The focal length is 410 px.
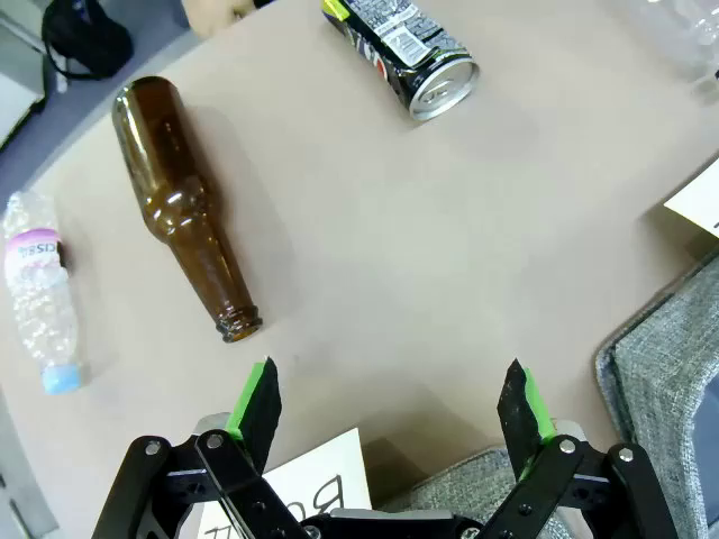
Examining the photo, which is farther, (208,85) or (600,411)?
(208,85)

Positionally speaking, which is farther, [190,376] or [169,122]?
[190,376]

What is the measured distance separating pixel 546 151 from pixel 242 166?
204 millimetres

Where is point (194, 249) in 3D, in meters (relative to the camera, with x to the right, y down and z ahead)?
(-0.095, -0.015, 0.223)

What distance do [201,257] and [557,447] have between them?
0.663 ft

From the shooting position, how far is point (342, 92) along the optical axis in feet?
0.85

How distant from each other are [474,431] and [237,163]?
0.23 meters

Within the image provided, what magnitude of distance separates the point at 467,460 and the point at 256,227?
19.8 centimetres

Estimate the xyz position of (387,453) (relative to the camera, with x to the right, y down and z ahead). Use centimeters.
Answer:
(1.7, 10.9, 23.5)

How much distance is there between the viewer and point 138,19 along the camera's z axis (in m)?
1.35

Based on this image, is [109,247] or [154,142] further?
[109,247]

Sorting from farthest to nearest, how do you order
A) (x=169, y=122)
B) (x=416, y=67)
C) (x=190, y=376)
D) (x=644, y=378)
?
(x=190, y=376) → (x=169, y=122) → (x=416, y=67) → (x=644, y=378)

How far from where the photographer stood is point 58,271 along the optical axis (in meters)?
0.27

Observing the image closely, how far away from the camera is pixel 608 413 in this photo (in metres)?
0.21

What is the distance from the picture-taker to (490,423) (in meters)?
0.23

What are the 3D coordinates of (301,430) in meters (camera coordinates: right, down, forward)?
(-0.037, 0.098, 0.245)

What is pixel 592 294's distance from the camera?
8.77 inches

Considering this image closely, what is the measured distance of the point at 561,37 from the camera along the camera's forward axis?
237 millimetres

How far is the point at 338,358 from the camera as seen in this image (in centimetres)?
24.5

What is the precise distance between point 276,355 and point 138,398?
12.2cm

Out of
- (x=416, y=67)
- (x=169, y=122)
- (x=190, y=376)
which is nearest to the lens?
(x=416, y=67)

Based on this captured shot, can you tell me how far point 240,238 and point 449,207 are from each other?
136 millimetres

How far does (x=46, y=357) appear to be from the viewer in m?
0.26
